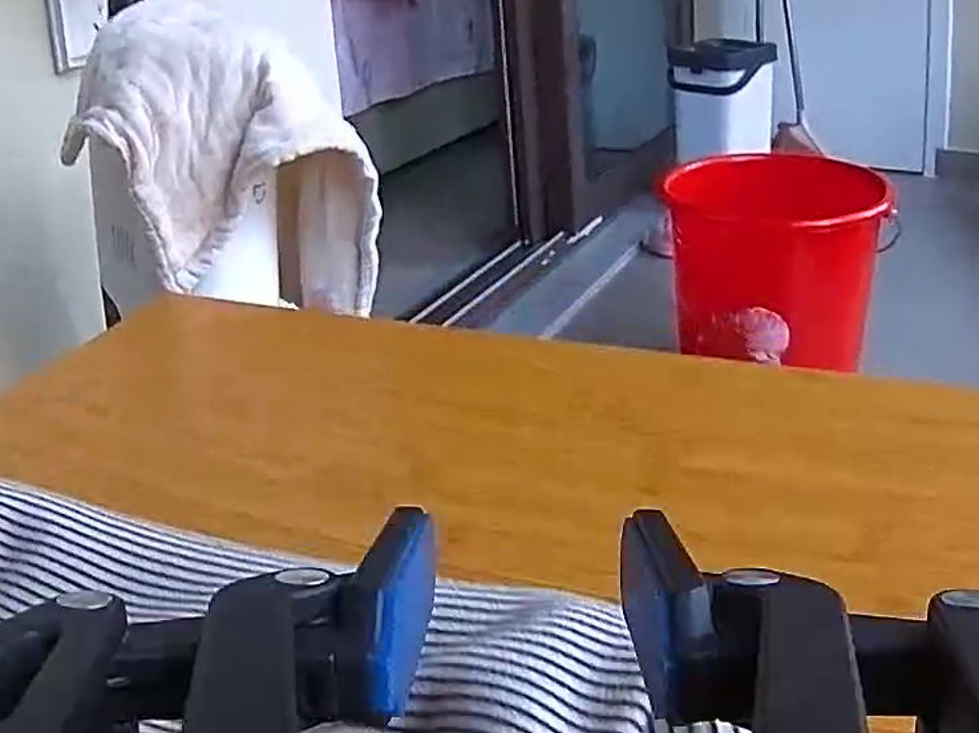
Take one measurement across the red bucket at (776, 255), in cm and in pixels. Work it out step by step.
Real span ~ 28.2 cm
Opposite edges: (673, 243), (874, 267)
Span in the image = sqrt((874 - 673)**2 + (267 - 243)**2) = 202 px
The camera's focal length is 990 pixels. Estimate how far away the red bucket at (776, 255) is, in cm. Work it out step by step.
Distance from the camera = focal length * real span / span in the image = 990 * 28.2 / 202 = 138.2 cm
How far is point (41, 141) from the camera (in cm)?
76.3
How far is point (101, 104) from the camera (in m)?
0.567
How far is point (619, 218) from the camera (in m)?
2.170
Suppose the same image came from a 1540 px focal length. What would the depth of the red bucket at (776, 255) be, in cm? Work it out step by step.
Distance from the camera = focal length * real span / span in the image = 1540 * 28.2 / 202 = 215.0 cm
